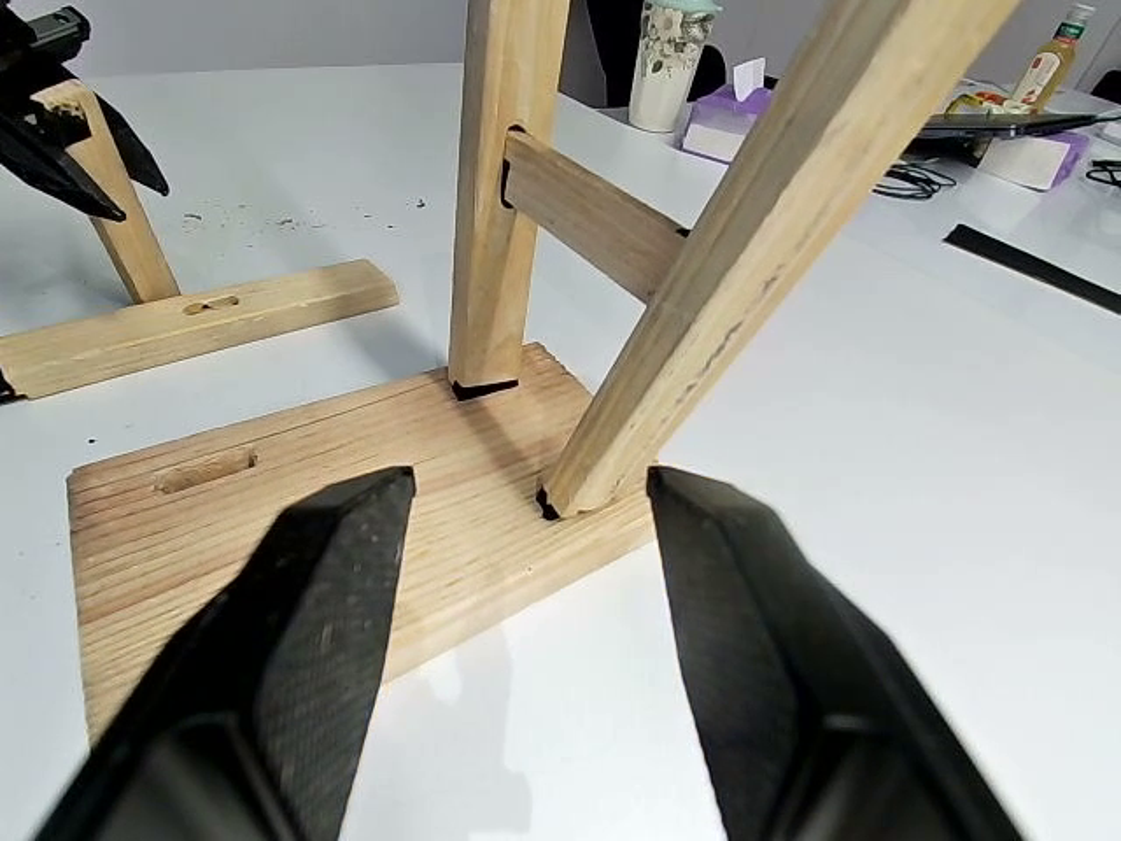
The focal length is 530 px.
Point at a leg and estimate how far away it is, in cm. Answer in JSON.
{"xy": [878, 62], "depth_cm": 9.8}
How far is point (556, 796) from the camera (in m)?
0.164
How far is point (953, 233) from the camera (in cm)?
51.0
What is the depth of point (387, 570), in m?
0.092
